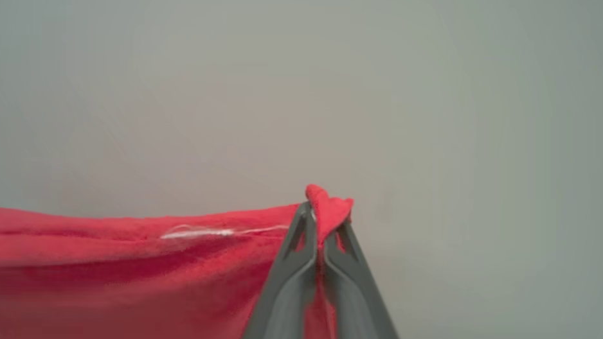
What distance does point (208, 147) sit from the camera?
28.3cm

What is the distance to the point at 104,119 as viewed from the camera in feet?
1.026

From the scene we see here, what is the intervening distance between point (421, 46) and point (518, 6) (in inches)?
2.16

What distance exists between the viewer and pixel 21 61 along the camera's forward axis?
283mm

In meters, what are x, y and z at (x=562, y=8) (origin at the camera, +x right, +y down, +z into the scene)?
(0.144, -0.089, 0.169)

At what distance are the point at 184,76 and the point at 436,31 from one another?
177 millimetres

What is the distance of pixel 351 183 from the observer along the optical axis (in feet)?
0.792

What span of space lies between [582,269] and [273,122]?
0.261 metres

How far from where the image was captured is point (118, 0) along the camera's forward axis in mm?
228

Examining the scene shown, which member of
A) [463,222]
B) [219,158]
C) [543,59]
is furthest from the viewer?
[219,158]

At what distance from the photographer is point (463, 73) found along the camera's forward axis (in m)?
0.194

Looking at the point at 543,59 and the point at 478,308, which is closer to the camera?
the point at 543,59

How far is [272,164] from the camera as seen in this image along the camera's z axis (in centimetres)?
25.4

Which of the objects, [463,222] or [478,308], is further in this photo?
[478,308]

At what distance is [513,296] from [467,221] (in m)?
0.100

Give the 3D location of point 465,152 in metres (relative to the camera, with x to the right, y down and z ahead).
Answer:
(0.111, -0.012, 0.212)

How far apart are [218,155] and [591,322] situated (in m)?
0.357

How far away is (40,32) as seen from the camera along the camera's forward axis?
256mm

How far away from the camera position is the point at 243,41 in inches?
8.62

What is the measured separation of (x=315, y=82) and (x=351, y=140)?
0.157 ft

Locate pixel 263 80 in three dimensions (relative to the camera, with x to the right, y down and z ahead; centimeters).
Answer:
(-2.7, -6.3, 22.7)

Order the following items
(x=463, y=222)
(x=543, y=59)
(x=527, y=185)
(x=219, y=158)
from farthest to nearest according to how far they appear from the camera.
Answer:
1. (x=219, y=158)
2. (x=463, y=222)
3. (x=527, y=185)
4. (x=543, y=59)

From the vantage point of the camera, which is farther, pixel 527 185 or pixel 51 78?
pixel 51 78
